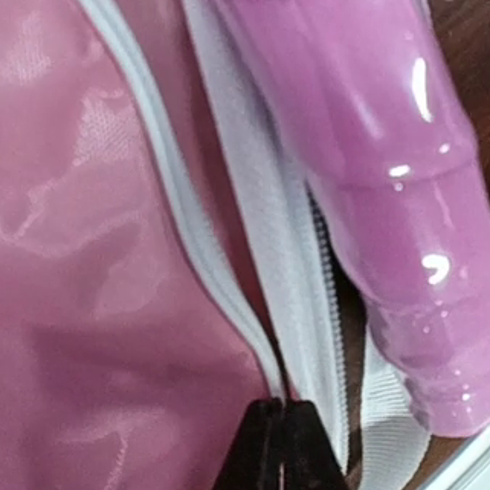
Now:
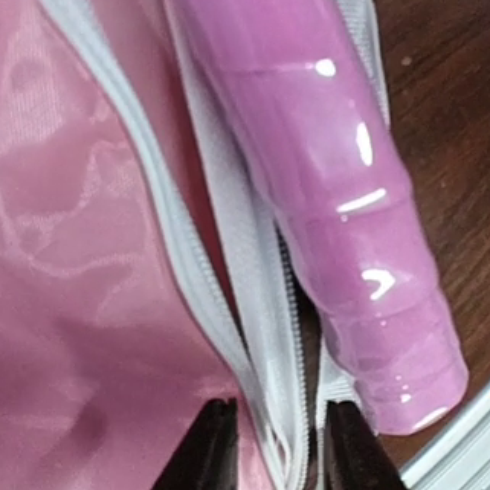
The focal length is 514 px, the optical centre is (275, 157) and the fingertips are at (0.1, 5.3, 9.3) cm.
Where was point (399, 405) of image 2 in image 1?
[458, 405]
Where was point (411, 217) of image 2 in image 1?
[477, 182]
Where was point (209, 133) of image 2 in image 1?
[224, 86]
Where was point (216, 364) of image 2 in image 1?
[237, 358]
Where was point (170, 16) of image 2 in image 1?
out of view
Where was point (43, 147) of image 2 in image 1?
[26, 98]
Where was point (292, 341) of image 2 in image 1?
[330, 333]
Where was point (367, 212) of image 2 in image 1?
[425, 177]
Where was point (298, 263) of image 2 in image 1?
[340, 241]
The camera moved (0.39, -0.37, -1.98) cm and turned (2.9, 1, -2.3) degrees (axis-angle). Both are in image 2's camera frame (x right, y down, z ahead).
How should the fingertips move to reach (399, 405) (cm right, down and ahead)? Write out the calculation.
In image 1: (458, 405)
Lens distortion: too large to triangulate
Depth ≈ 10.6 cm
Right of the camera ≈ 2.8 cm
Down from the camera ≈ 5.6 cm
Offset = (right, down, depth) - fingertips = (2.8, 5.6, 10.6) - (0.1, 5.3, 9.3) = (2.7, 0.3, 1.3) cm
Is that point where the fingertips would close? maybe
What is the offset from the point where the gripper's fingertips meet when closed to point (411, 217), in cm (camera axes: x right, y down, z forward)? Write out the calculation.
In image 1: (477, 182)
Lens distortion: significant, but it mostly cancels in the depth
Without the rotation = (477, 182) rotated by (-2.9, -1, 2.3) degrees = (466, 216)
Parallax in x = 466 - 411 = 55 px
Pixels from centre = 466 - 275 = 191 px
Depth = (focal length · move right - pixels from centre · move ahead) / parallax = (514 · 0.39 - 191 · (-1.98)) / 55 = (200.46 - (-378.18)) / 55 = 578.64 / 55 = 10.5 cm
Right of the camera = (x - centre x) · depth / focal length = (411 - 275) · 10.5 / 514 = 2.8 cm
Down from the camera = (y - centre y) · depth / focal length = (217 - 157) · 10.5 / 514 = 1.2 cm
Offset = (right, down, depth) - fingertips = (2.8, 1.2, 10.5) - (0.1, 5.3, 9.3) = (2.7, -4.1, 1.2) cm
Is that point where the fingertips would close? no
